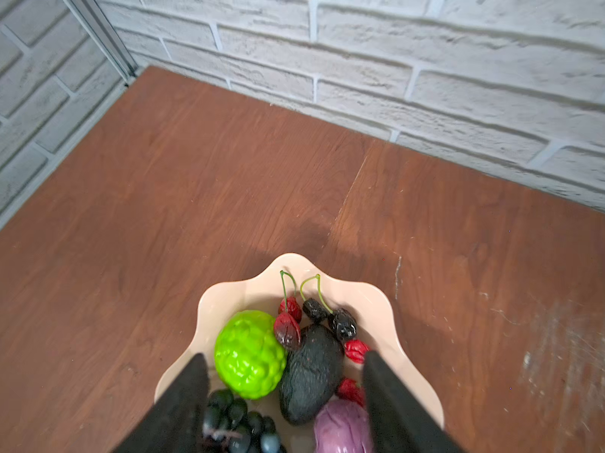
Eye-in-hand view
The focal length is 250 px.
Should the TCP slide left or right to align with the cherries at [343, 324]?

right

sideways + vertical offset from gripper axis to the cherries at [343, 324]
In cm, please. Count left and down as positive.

(-6.2, 12.0)

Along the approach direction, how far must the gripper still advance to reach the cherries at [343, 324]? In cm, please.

12.7

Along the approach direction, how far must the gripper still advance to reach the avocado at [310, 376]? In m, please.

0.091

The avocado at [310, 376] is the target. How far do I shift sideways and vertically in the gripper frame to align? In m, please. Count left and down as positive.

(-0.025, 0.144)

